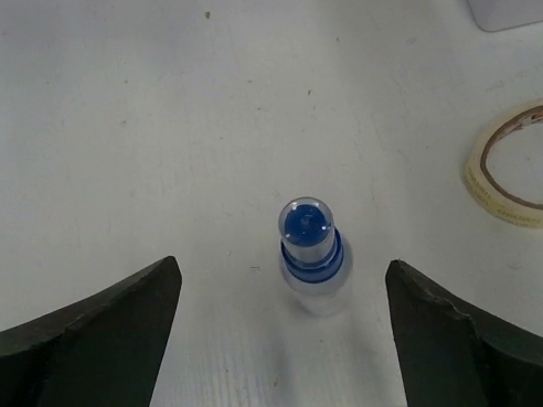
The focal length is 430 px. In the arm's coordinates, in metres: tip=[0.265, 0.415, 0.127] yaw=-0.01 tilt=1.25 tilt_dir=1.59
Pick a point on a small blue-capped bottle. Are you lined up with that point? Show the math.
Small blue-capped bottle: pixel (316, 254)
Going straight down, the gripper lands at: (286, 279)
Gap right in the picture ≈ 0.012 m
Gap up in the picture ≈ 0.003 m
Picture right, in the arm's axes = (cos(yaw), sin(yaw)) = (cos(-0.01), sin(-0.01)) = (1.000, -0.010)
Picture up, in the arm's axes = (-sin(yaw), cos(yaw)) = (0.010, 1.000)
Move = gap right * picture right + gap up * picture up = 0.012 * (1.000, -0.010) + 0.003 * (0.010, 1.000) = (0.012, 0.003) m
Goal = tip + move = (0.265, 0.415) + (0.012, 0.003) = (0.277, 0.418) m
Length of the move = sqrt(0.012^2 + 0.003^2) = 0.012 m
Lined up (within 0.02 m)? 0.012 < 0.02, so yes
